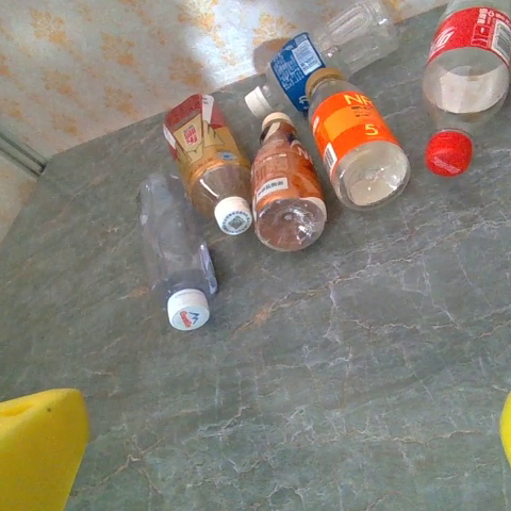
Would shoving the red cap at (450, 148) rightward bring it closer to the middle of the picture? no
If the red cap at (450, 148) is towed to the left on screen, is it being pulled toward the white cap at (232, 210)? yes
